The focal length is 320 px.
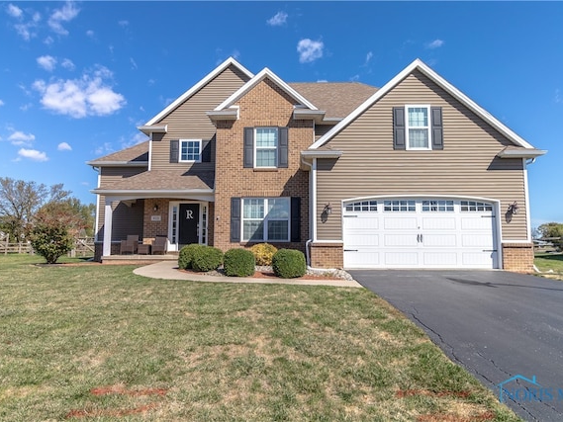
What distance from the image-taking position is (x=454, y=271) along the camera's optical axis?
34.8 ft

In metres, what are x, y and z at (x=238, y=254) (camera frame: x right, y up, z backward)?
(-1.28, -1.31, -9.58)

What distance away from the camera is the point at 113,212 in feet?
53.9

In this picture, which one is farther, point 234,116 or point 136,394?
point 234,116

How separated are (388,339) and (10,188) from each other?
137 ft

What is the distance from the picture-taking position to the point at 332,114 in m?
14.7

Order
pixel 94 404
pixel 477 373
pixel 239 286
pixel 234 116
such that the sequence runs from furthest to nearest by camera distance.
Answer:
pixel 234 116 > pixel 239 286 > pixel 477 373 > pixel 94 404

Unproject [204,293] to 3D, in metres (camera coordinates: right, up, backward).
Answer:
(-1.72, -1.83, -7.12)

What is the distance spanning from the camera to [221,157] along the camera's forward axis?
13.3 metres

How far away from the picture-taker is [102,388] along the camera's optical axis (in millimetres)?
3068

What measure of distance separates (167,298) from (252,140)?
8272mm

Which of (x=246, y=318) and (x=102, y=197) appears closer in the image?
(x=246, y=318)

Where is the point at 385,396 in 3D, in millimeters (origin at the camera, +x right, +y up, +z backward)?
(969, -1733, -2934)

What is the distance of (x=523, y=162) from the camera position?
11043mm

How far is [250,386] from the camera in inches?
122

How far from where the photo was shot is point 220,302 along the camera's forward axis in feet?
20.4

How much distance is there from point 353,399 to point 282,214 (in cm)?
1026

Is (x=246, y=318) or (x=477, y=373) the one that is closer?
(x=477, y=373)

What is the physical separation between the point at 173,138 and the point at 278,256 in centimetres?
921

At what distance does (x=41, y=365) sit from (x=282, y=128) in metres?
11.3

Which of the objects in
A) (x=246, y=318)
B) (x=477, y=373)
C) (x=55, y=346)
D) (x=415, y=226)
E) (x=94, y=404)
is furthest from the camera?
(x=415, y=226)

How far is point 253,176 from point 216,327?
29.5 feet

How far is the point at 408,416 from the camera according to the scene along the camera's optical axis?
2641 millimetres
